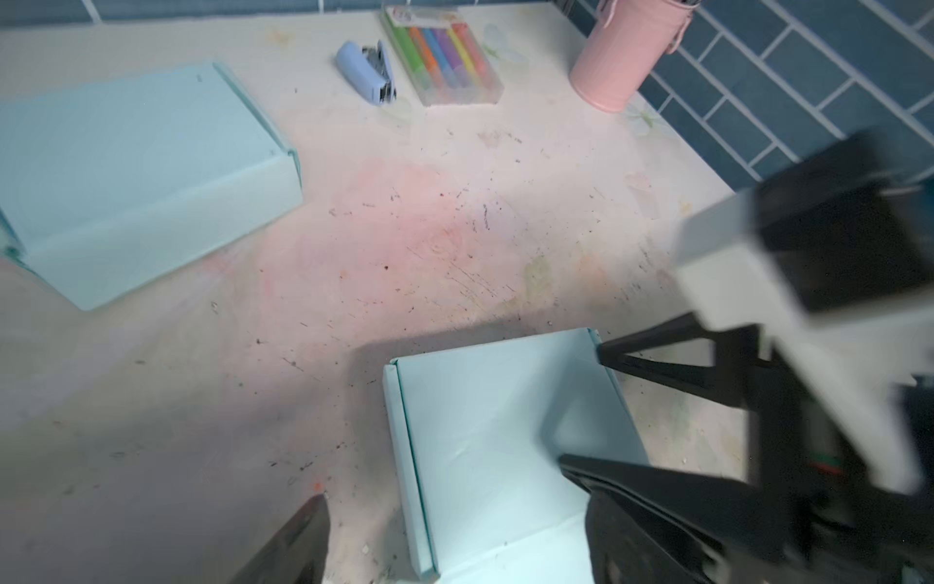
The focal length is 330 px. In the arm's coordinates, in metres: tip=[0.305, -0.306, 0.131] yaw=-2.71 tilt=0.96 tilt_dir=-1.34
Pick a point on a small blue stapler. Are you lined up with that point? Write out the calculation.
Small blue stapler: at (365, 65)
Going straight down, the gripper lands at: (407, 505)
Gap right in the image ≈ -0.059 m
Gap up in the image ≈ 0.355 m
Image right, in the arm's axes = (cos(yaw), sin(yaw)) = (cos(-2.71), sin(-2.71)) = (-0.908, -0.418)
Image up, in the arm's axes = (-sin(yaw), cos(yaw)) = (0.418, -0.908)
Move = gap right × image right + gap up × image up = -0.059 × (-0.908, -0.418) + 0.355 × (0.418, -0.908) = (0.202, -0.298) m
Goal = tip + move = (0.305, -0.306) + (0.202, -0.298) = (0.507, -0.604) m
Distance to move = √(0.202² + (-0.298)²) = 0.360 m
Lined up (within 0.02 m)? 0.360 ≥ 0.02, so no
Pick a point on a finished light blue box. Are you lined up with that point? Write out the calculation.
Finished light blue box: at (147, 167)
Going straight down, the gripper lands at: (407, 505)
Gap right in the image ≈ -0.169 m
Gap up in the image ≈ 0.174 m
Image right, in the arm's axes = (cos(yaw), sin(yaw)) = (cos(-2.71), sin(-2.71)) = (-0.908, -0.418)
Image up, in the arm's axes = (-sin(yaw), cos(yaw)) = (0.418, -0.908)
Move = gap right × image right + gap up × image up = -0.169 × (-0.908, -0.418) + 0.174 × (0.418, -0.908) = (0.226, -0.087) m
Goal = tip + move = (0.305, -0.306) + (0.226, -0.087) = (0.531, -0.393) m
Distance to move = √(0.226² + (-0.087)²) = 0.242 m
Lined up (within 0.02 m)? 0.242 ≥ 0.02, so no
